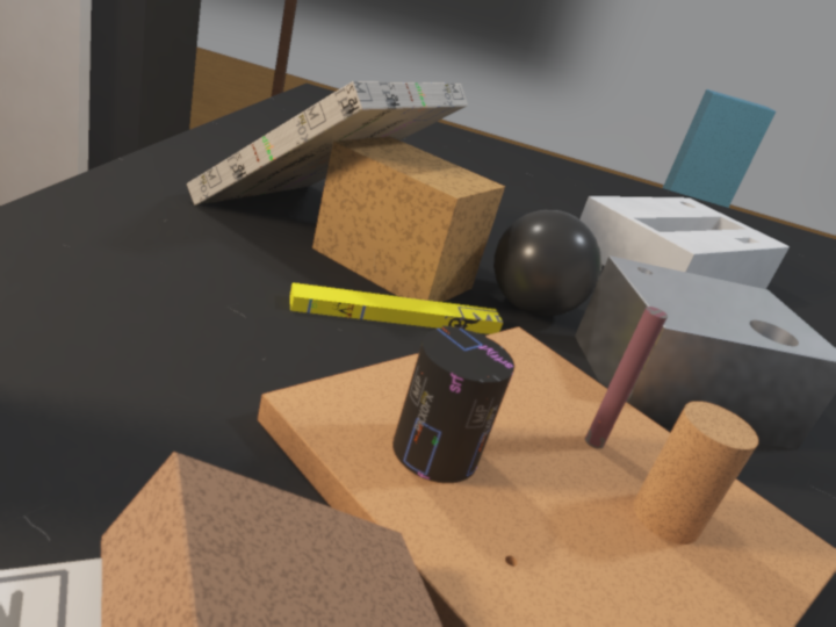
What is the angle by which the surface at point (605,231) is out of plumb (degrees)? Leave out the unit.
0
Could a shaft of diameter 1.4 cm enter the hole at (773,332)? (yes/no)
Yes
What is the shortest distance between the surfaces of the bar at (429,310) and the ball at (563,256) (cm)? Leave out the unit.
1.6
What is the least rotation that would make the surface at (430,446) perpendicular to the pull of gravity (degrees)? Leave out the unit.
90
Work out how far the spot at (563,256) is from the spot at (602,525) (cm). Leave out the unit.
17.8
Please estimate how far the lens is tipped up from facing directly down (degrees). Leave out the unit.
63
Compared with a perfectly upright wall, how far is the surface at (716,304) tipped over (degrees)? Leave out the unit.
90
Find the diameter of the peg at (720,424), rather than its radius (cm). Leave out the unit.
2.7
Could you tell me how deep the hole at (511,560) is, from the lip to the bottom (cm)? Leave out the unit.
0.3
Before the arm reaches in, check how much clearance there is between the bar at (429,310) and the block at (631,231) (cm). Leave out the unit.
17.5
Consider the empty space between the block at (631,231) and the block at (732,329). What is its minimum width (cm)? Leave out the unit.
7.8
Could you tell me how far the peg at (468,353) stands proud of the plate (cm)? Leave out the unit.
4.7
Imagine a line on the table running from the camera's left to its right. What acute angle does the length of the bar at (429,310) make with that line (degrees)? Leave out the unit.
12
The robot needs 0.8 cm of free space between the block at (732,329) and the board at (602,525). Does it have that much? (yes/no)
No
